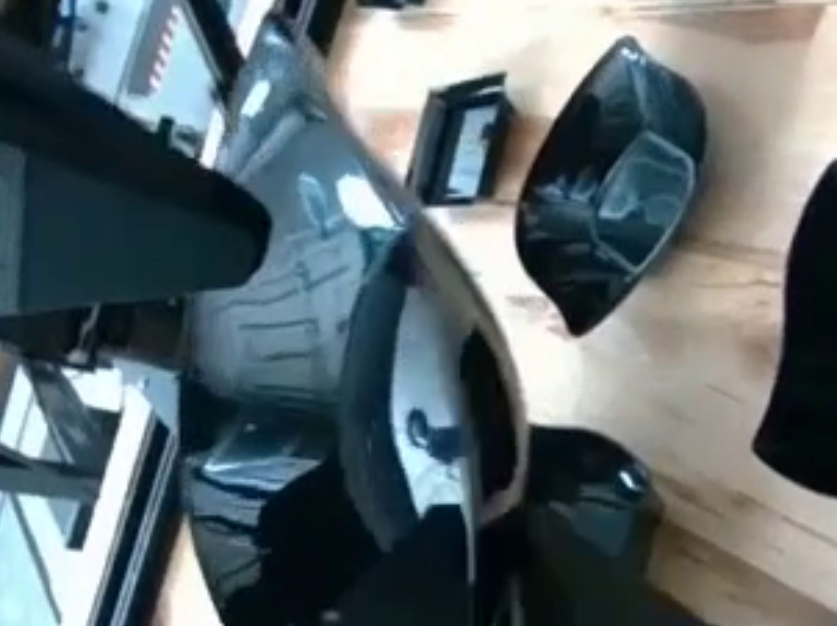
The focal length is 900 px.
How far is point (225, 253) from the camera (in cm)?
14.0
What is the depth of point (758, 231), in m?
0.314
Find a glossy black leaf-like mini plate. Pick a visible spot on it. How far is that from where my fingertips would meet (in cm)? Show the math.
Where the fingertips would meet: pixel (504, 556), depth ≈ 11.0 cm
Glossy black leaf-like mini plate: pixel (616, 173), depth ≈ 37.8 cm
Ahead = object depth - fingertip depth = 37.8 - 11.0 = 26.8 cm
Right of the fingertips ≈ 7.2 cm
Down from the fingertips ≈ -11.4 cm
Total distance = sqrt(ahead^2 + right^2 + down^2) = sqrt(26.8^2 + 7.2^2 + (-11.4)^2) = 30.0 cm
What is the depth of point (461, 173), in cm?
47.9
